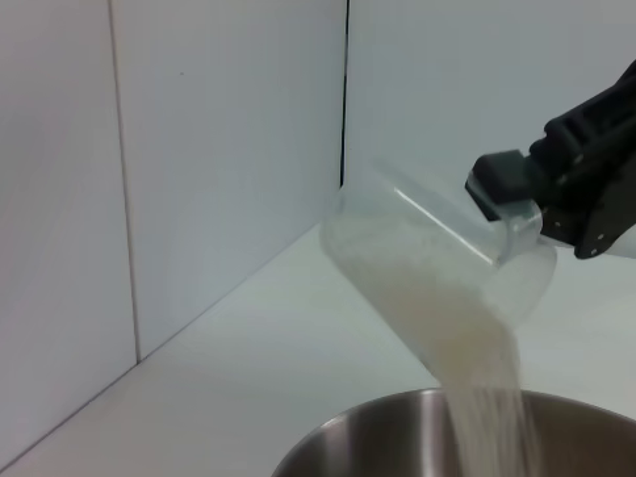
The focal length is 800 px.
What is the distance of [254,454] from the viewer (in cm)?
50.9

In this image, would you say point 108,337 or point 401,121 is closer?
point 108,337

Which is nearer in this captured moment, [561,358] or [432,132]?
[561,358]

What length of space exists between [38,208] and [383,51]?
481mm

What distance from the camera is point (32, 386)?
0.502 meters

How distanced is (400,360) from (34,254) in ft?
0.932

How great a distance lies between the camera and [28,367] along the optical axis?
0.497m

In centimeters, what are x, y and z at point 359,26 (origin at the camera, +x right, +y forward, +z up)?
(4.4, 85.9, 22.5)

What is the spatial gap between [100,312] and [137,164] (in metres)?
0.105

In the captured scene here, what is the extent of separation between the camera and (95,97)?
50.8cm

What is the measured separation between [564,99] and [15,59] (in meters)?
0.547

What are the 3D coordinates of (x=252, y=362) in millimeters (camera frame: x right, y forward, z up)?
(-50, 616, -96)

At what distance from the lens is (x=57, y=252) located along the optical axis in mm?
501

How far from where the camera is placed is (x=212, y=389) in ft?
1.899

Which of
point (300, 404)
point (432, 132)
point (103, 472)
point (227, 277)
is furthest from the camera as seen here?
point (432, 132)

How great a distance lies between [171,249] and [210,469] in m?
0.191

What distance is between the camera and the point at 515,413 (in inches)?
16.12

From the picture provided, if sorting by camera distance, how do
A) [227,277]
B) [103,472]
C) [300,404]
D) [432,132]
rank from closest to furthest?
[103,472]
[300,404]
[227,277]
[432,132]

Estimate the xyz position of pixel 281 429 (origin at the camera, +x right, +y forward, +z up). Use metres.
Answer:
(-0.024, 0.535, -0.128)

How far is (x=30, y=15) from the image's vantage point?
448 mm

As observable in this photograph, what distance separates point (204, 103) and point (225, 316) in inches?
7.15

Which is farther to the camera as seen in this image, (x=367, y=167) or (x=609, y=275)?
(x=367, y=167)

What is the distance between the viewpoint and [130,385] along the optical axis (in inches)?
22.85
